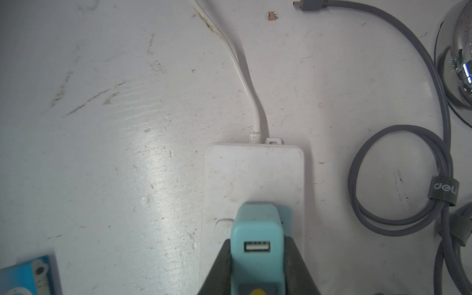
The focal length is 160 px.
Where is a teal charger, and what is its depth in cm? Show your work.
Location: (261, 226)
Edge pixels: (230, 248), (284, 250)
Span in the image = √((284 − 230)² + (250 − 248)²) = 54 px
Physical span ≈ 2.4 cm
Distance = focal length × physical span ÷ span in the image = 160 × 2.4 ÷ 54 = 7.1 cm
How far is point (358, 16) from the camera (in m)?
0.177
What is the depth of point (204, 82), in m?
0.157
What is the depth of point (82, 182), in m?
0.143
